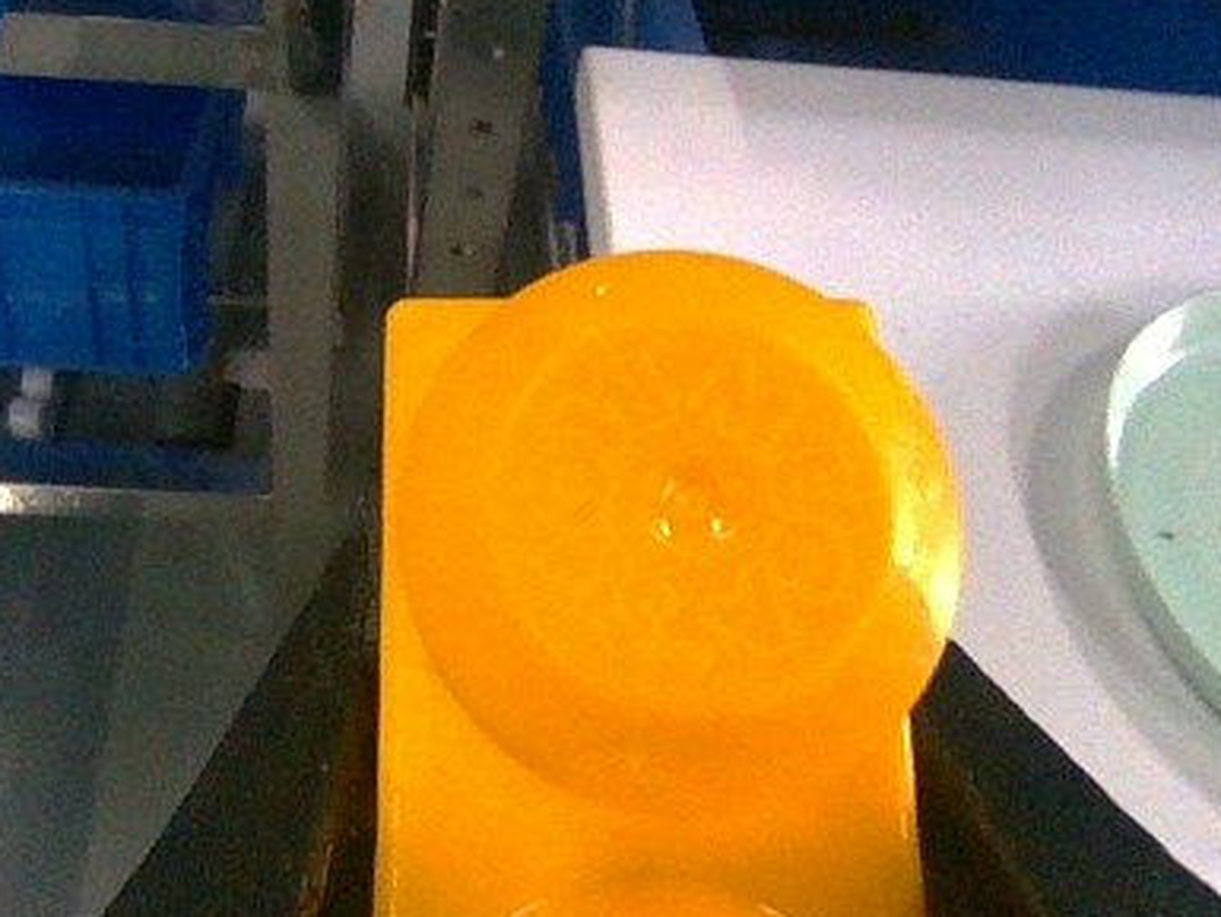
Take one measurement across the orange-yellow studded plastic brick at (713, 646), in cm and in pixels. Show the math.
Real span ≈ 3.1 cm
Edge pixels: (377, 639), (939, 651)
Apparent span = √((939 - 377)² + (651 - 639)²) = 562 px
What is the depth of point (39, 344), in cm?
93.1
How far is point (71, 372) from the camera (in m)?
0.971
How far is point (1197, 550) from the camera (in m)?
0.366
